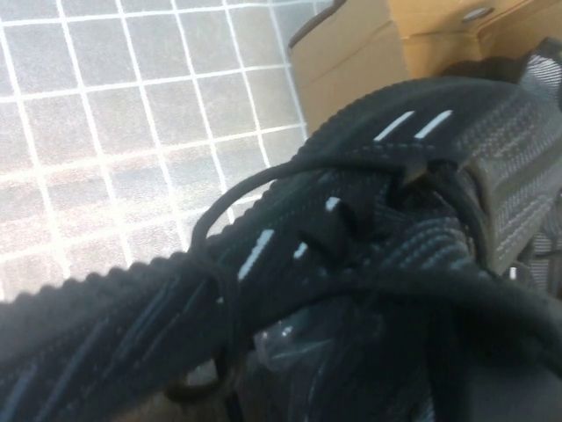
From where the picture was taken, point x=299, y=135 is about 419 mm away.
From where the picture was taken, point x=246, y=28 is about 410 mm away.
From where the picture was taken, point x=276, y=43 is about 420 mm away.
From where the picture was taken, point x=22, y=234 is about 329 mm away.
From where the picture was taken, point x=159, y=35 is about 380 mm away.
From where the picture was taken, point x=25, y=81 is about 340 mm away.
